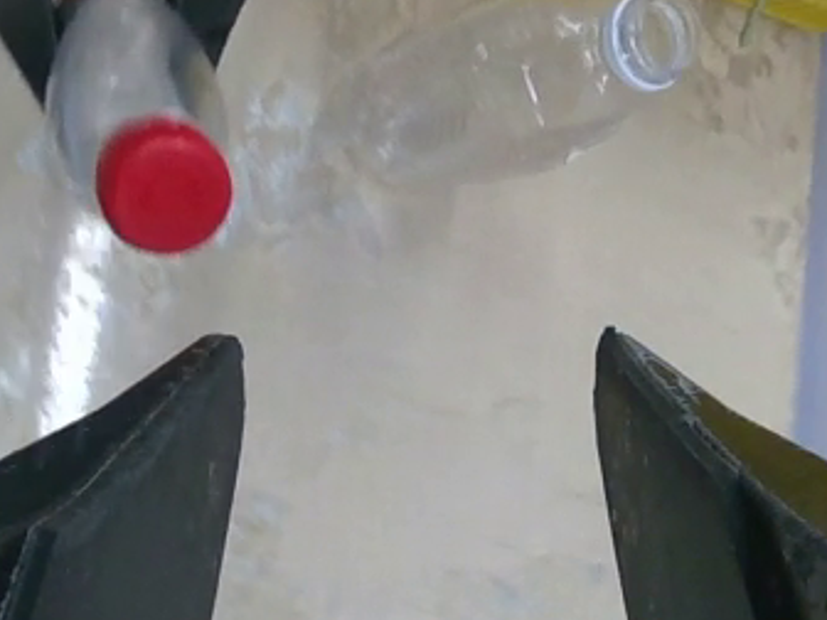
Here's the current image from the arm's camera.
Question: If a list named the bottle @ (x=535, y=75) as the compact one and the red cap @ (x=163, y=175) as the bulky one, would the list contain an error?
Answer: yes

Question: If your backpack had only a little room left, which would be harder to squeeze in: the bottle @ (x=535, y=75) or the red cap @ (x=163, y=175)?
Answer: the bottle

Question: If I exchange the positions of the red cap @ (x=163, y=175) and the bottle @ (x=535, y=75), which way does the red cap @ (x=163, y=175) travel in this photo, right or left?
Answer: right

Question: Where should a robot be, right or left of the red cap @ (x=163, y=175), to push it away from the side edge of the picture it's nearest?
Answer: left

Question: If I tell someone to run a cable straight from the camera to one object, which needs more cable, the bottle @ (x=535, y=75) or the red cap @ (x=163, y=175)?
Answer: the bottle

